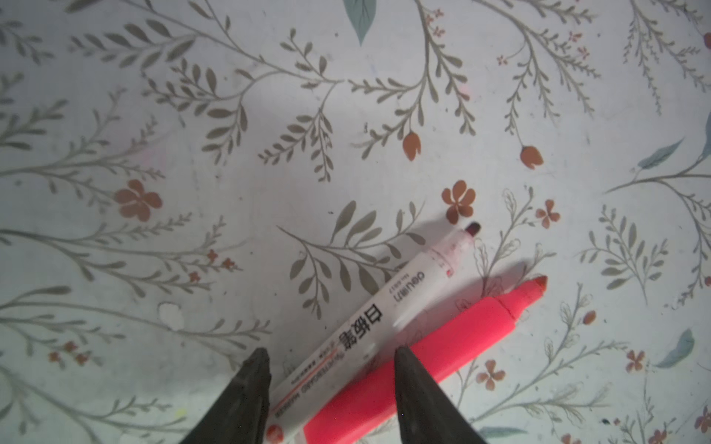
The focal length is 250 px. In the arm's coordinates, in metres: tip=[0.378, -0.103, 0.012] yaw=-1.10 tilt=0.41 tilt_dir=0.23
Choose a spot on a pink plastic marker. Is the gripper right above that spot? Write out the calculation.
Pink plastic marker: at (359, 409)
Going straight down, the gripper lands at: (332, 363)
Error right in the image ≈ 0.011 m
Error up in the image ≈ -0.019 m
Image right, in the arm's axes = (cos(yaw), sin(yaw)) = (cos(-1.10), sin(-1.10)) = (0.454, -0.891)
Image up, in the arm's axes = (-sin(yaw), cos(yaw)) = (0.891, 0.454)
Move = error right × image right + error up × image up = 0.011 × (0.454, -0.891) + (-0.019) × (0.891, 0.454) = (-0.012, -0.018) m
Goal = tip + move = (0.378, -0.103) + (-0.012, -0.018) = (0.366, -0.121) m
Distance to move = √((-0.012)² + (-0.018)²) = 0.022 m
Lined up (within 0.02 m)? 0.022 ≥ 0.02, so no
